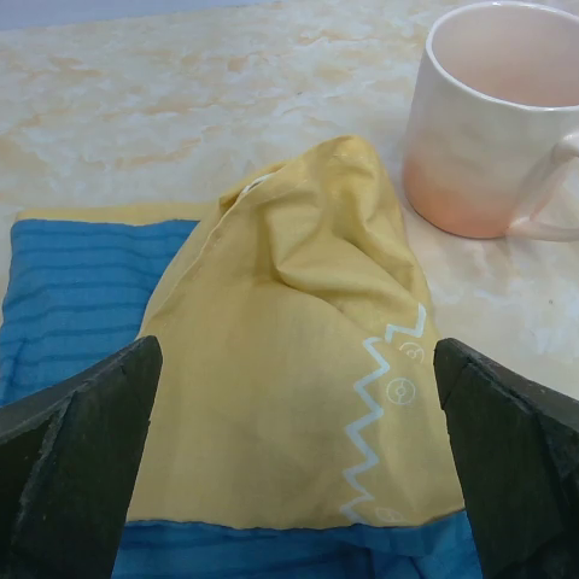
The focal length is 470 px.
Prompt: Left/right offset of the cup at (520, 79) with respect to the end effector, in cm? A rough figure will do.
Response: About 12 centimetres right, I think.

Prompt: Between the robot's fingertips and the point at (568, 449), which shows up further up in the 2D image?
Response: In the 2D image, the robot's fingertips appear further up.

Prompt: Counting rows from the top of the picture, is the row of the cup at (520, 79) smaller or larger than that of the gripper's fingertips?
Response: The row number is smaller for the cup at (520, 79).

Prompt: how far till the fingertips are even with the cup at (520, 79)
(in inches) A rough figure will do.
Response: 7 inches.

